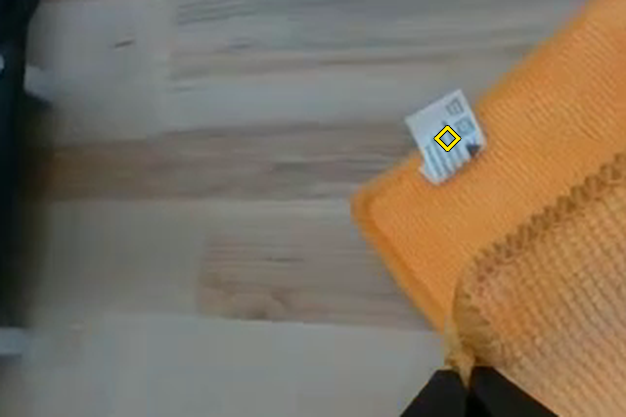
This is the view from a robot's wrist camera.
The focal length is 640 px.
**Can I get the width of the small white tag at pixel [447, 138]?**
About 2.1 cm

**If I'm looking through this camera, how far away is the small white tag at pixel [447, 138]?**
About 21.4 cm

